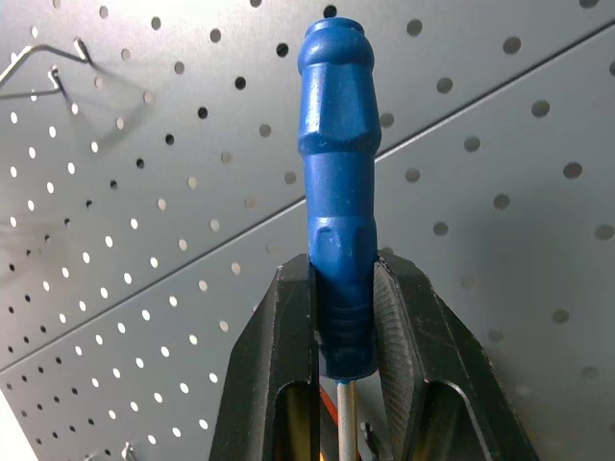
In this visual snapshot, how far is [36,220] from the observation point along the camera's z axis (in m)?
0.27

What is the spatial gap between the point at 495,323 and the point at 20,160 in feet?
1.02

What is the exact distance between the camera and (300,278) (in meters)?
0.08

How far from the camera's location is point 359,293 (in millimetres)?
91

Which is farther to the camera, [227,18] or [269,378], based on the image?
[227,18]

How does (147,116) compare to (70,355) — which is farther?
(70,355)

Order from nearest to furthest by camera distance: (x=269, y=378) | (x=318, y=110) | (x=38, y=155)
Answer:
(x=269, y=378)
(x=318, y=110)
(x=38, y=155)

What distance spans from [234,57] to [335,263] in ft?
0.46

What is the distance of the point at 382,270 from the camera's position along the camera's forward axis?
8.5cm

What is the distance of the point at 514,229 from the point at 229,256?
14.2cm

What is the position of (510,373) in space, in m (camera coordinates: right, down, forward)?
(0.093, 0.064, 0.170)

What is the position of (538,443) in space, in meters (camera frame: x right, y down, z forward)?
(0.108, 0.097, 0.172)

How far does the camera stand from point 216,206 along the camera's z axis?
0.21m

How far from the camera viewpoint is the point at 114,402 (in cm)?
27.5

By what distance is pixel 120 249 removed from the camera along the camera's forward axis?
0.24 metres

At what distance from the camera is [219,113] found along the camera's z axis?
19.7 centimetres

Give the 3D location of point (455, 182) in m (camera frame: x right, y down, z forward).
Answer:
(0.065, -0.022, 0.163)

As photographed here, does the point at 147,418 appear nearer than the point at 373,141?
No

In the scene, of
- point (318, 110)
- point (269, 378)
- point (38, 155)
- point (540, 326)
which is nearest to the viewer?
point (269, 378)

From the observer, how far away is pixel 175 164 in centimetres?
21.4

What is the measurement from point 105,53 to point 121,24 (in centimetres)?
1.9

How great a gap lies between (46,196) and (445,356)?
0.939ft
